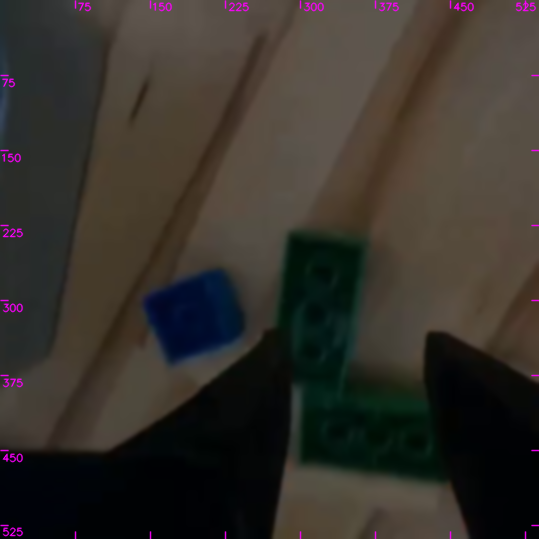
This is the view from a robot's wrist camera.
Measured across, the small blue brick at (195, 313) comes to 38 millimeters.
